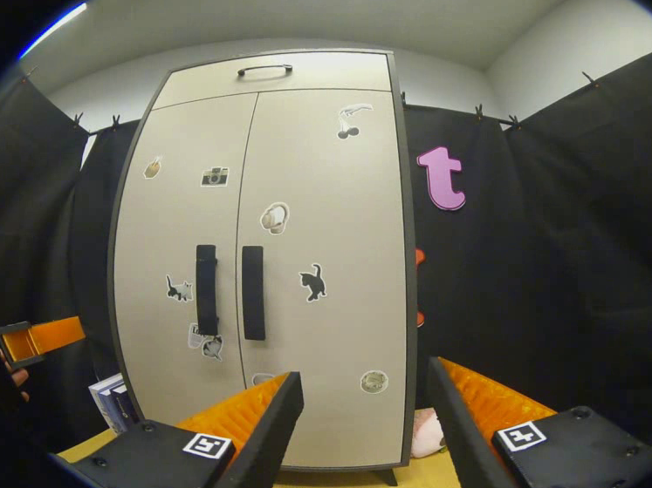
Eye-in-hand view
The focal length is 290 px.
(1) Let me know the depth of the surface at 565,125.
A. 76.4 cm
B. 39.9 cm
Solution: A. 76.4 cm
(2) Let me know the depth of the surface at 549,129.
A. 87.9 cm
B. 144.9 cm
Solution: A. 87.9 cm
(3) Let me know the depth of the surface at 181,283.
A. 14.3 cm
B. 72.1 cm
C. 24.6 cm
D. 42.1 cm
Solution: D. 42.1 cm
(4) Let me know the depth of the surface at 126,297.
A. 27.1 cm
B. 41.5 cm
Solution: B. 41.5 cm
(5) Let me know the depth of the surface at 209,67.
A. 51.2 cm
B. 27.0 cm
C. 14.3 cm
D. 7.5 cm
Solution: A. 51.2 cm
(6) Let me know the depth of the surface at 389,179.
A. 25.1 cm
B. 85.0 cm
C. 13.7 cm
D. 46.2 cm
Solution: D. 46.2 cm
